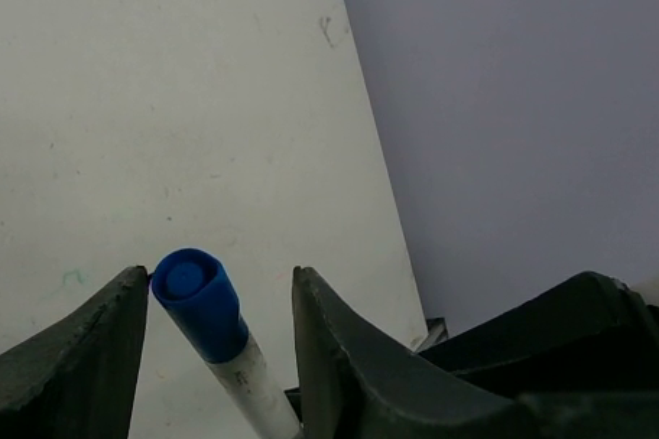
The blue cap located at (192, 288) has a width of 16 millimeters.
